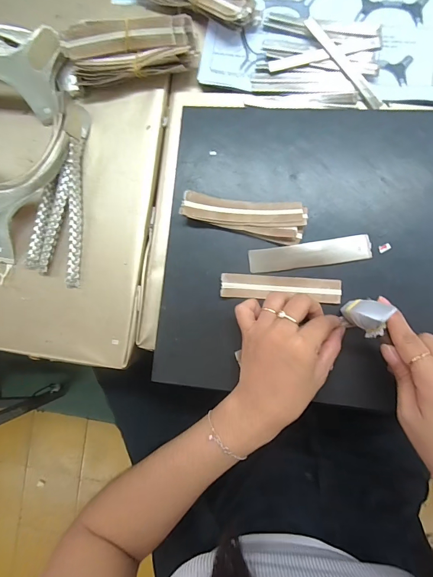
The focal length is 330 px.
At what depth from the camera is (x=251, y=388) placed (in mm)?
296

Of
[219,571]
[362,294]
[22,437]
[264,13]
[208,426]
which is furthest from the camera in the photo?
[22,437]

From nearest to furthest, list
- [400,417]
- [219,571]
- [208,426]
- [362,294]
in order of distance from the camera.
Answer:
[219,571], [400,417], [208,426], [362,294]

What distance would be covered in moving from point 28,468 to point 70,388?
1.056ft

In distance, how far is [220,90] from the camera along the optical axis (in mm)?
386

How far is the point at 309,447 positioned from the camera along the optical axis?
450 mm

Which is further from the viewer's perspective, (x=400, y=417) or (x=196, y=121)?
(x=196, y=121)

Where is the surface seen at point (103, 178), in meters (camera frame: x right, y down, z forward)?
(-0.133, -0.130, 0.393)

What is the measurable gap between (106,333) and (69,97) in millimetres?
280

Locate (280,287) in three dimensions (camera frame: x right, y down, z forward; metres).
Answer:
(0.065, -0.001, 0.341)

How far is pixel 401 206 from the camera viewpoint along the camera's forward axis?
33.5 cm

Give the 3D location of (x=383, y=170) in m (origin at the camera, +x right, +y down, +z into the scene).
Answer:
(0.170, -0.120, 0.340)

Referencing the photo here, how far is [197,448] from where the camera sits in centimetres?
29.9

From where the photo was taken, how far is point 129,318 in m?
0.384

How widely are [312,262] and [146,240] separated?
0.622ft

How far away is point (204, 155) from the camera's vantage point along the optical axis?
1.194 ft

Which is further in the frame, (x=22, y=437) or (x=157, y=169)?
(x=22, y=437)

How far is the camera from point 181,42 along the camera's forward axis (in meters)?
0.354

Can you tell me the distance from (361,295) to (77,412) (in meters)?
1.129

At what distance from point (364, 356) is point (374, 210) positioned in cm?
14.8

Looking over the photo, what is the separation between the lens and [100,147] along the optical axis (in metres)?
0.396

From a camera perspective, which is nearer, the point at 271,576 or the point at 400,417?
the point at 271,576

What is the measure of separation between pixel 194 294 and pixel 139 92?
25.0 cm
